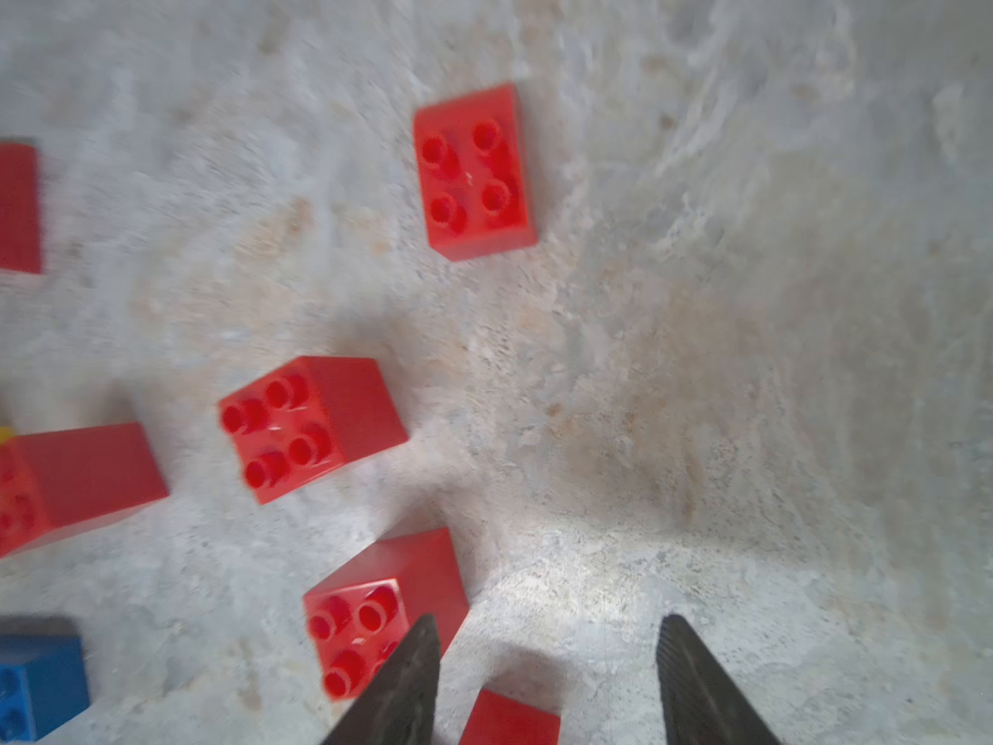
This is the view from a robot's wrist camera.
Measured at the fingertips, my distance to the small red lego brick located at x=313, y=417 is 85 mm.
